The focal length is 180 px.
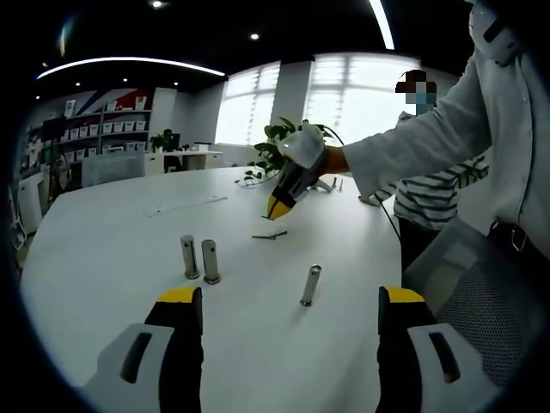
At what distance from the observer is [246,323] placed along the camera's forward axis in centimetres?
18.2

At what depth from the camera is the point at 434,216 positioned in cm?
52.9

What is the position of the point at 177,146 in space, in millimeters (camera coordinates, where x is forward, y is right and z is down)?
(3000, -2223, -1260)

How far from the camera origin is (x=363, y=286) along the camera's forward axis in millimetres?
270

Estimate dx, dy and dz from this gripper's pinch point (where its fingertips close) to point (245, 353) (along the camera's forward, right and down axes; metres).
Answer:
(0.026, -0.048, 0.091)

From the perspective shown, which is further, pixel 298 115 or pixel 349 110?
pixel 298 115

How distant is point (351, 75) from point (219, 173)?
2.48 meters

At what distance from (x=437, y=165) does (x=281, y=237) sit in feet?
1.23

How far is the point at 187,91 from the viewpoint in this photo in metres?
4.08

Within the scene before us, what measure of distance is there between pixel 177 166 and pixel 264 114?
2.15 metres

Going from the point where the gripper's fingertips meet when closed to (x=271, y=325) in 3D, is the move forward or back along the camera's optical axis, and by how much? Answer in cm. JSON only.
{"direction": "forward", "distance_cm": 6.9}

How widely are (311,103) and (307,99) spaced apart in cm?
10.5

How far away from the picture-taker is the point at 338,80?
2196 mm

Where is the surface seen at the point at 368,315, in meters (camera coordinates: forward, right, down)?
(0.209, 0.114, 0.151)

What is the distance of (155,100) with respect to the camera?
3.37m

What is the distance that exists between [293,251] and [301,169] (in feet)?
0.54

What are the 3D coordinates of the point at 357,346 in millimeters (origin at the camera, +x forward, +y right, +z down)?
(159, 83, 163)

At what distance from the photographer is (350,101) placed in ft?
7.17

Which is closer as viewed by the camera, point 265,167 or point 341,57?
point 265,167

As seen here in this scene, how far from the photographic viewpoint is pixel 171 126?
407.5 centimetres

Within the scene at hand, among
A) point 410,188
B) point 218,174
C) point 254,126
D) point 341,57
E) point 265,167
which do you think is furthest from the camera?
point 254,126

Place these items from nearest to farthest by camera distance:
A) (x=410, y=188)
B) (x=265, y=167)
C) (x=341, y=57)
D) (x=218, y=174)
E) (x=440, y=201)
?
(x=440, y=201), (x=410, y=188), (x=265, y=167), (x=218, y=174), (x=341, y=57)

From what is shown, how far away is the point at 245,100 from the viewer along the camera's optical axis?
130.85 inches

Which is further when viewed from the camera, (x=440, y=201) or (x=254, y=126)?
(x=254, y=126)

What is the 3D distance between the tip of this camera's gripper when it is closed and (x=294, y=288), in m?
0.15

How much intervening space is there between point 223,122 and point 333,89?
2707 millimetres

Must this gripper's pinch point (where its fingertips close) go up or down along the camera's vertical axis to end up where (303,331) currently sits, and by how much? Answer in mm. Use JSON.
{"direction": "down", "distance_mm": 87}
